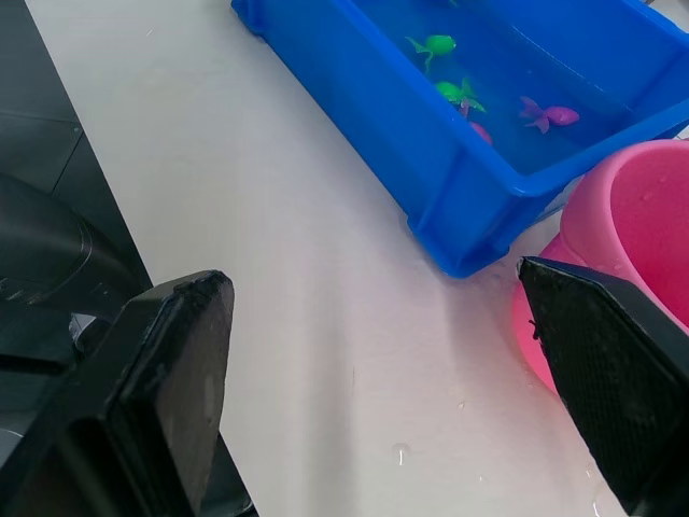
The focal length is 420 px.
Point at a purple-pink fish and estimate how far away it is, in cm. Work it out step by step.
Location: (558, 115)
Edge pixels: (522, 111), (570, 124)
Size in pixels = sqrt((570 - 522)^2 + (124 - 111)^2) = 50 px
True size: about 3.5 cm
Distance = focal length * true size / size in pixels = 420 * 3.5 / 50 = 29.4 cm
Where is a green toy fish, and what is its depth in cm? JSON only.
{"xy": [438, 45], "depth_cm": 32.2}
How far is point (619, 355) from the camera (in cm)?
6.5
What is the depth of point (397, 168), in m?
0.246
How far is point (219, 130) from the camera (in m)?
0.282
